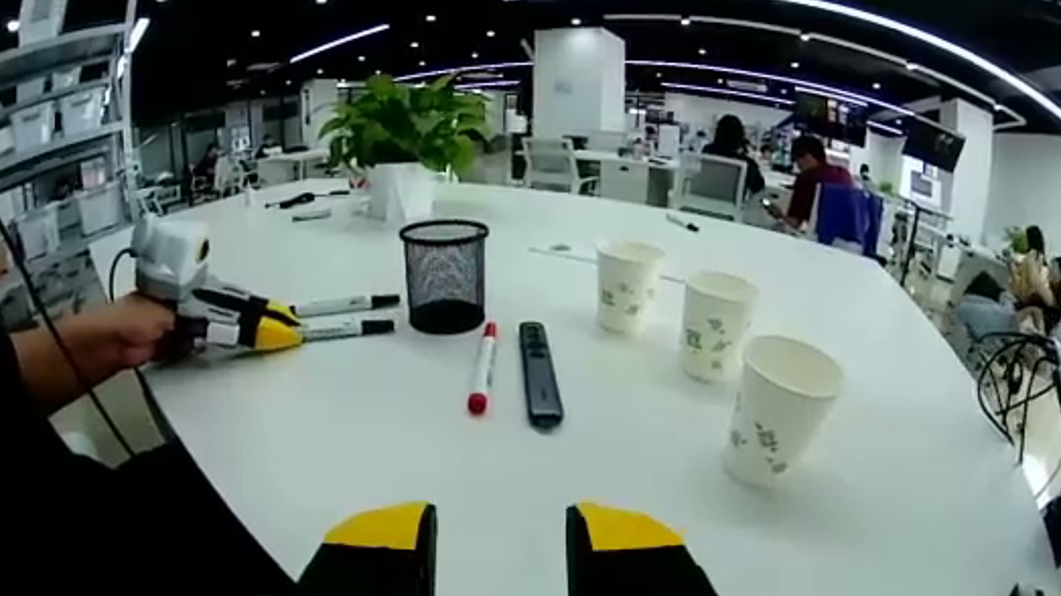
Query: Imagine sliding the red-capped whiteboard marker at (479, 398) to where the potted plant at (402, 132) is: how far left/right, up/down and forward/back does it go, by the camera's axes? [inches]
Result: 6.3 inches left, 16.7 inches up, 19.0 inches forward
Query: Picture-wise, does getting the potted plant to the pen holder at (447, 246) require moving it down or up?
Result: Down
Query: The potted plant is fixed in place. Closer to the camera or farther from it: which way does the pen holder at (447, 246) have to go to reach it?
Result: Farther
